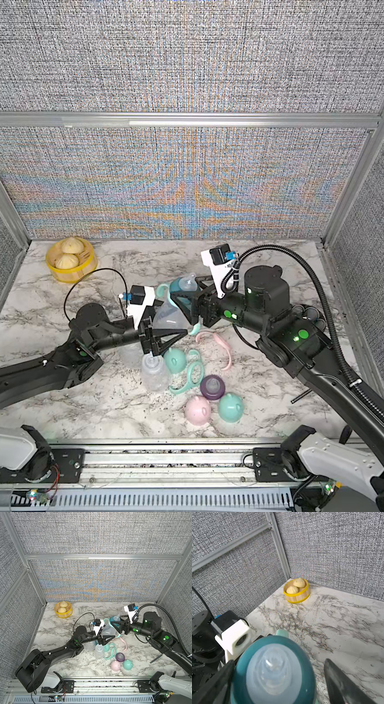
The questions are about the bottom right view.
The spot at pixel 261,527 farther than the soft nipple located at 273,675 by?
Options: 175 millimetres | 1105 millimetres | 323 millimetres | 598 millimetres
598 millimetres
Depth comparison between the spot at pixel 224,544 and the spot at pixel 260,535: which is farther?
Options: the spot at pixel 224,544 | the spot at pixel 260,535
the spot at pixel 260,535
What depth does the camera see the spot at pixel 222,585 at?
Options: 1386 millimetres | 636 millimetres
636 millimetres
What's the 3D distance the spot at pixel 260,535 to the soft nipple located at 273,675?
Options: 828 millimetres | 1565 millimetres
828 millimetres
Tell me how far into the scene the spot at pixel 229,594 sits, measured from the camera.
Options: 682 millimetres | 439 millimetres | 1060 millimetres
682 millimetres
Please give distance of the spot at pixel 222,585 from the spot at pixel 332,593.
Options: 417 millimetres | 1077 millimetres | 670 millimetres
670 millimetres
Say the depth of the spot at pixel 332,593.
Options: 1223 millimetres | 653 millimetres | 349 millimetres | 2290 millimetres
653 millimetres
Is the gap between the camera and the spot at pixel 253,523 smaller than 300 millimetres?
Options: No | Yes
No
